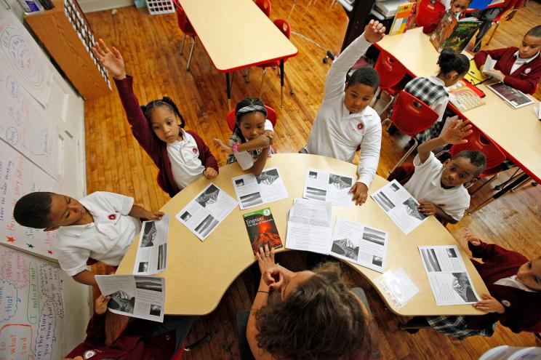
Assess if the child leaning on table at x=350, y=113 is at a larger distance from the camera than the light wood tabletop at x=236, y=255.
Yep.
Out of the book cover at x=262, y=229 and the printed handout at x=134, y=295, which is closer in?
printed handout
Which is the far one, pixel x=158, y=153 or pixel x=136, y=250?
pixel x=158, y=153
What's the z-distance of the young girl at x=161, y=130 from the camera? [m] Leave out the unit.
1.46
What is the direct line distance between the printed handout at x=134, y=295 and the light wood tabletop at x=236, y=255? [m] Leave out the unit.
0.42
